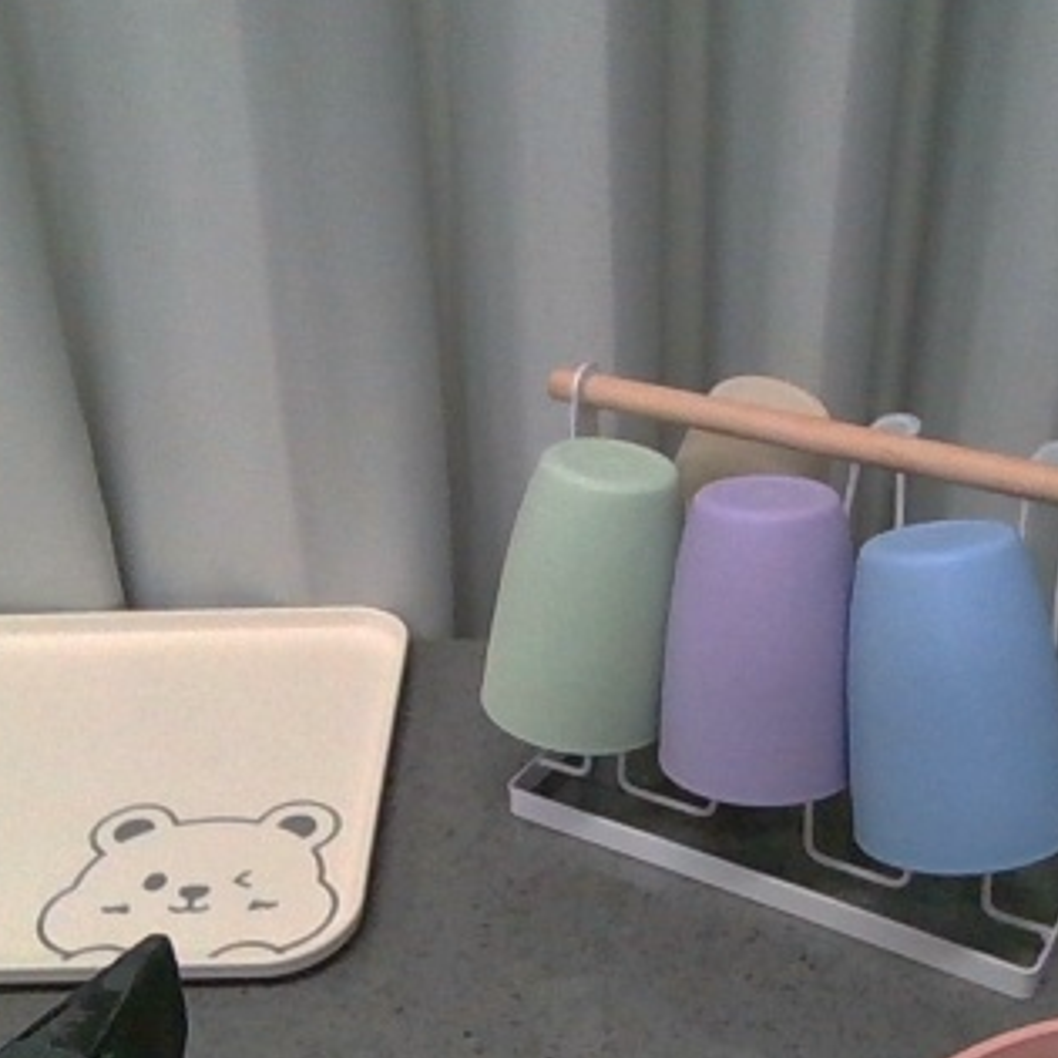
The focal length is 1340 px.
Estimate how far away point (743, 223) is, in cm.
64.8
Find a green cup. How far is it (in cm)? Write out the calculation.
Pixel: (589, 555)
Edge pixels: (564, 749), (600, 439)
Size in pixels = √((600 − 564)² + (749 − 439)²) = 312 px
True size ≈ 12.0 cm
Depth = focal length × true size ÷ size in pixels = 1340 × 12.0 ÷ 312 = 51.5 cm
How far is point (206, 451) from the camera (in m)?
0.675
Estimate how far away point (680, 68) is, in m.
0.609
